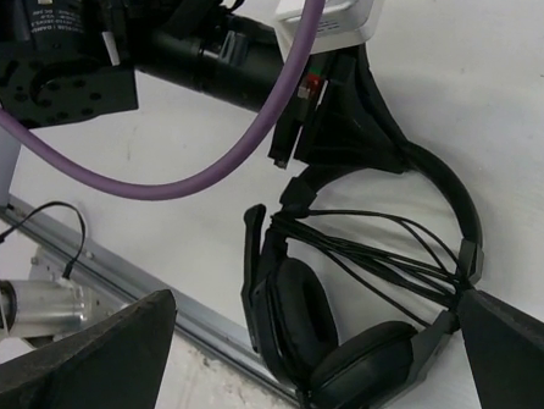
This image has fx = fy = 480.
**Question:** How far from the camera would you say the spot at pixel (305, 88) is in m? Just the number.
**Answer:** 0.286

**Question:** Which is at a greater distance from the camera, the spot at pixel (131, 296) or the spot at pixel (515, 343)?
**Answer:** spot at pixel (131, 296)

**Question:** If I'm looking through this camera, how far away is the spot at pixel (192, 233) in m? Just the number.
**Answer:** 0.515

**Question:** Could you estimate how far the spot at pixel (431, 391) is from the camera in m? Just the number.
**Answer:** 0.340

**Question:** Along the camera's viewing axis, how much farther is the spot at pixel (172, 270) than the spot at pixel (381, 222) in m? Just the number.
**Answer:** 0.140

